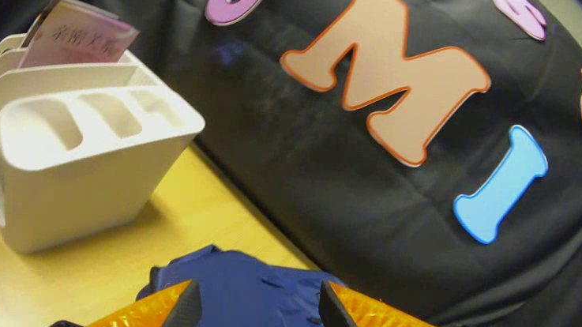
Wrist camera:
Pixel (88,280) vs pixel (405,48): is the first one farther from the camera? Answer yes or no.
Answer: no
Estimate the real-world distance between pixel (159,7) and pixel (88,280).
Answer: about 704 mm
Looking at this photo, is pixel (176,201) farther from the camera than pixel (229,222)? Answer yes or no.
Answer: no
Would you say pixel (115,188) is behind pixel (159,7), depth-wise, from the camera's view? Answer yes or no.
Answer: no
What is the depth value of pixel (366,268)?
Answer: about 562 mm
